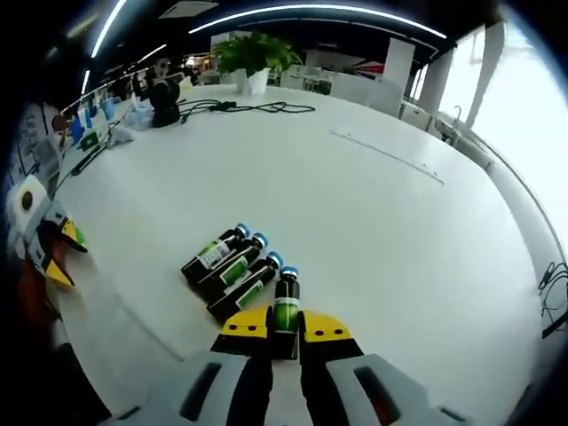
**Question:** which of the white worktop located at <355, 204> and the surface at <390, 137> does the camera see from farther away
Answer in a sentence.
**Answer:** That's the surface at <390, 137>.

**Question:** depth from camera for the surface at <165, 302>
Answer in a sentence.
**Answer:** I'd say 116 mm.

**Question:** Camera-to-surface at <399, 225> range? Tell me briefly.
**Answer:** About 204 mm from the camera.

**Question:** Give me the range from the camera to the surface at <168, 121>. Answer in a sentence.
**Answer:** I'd estimate 384 mm.

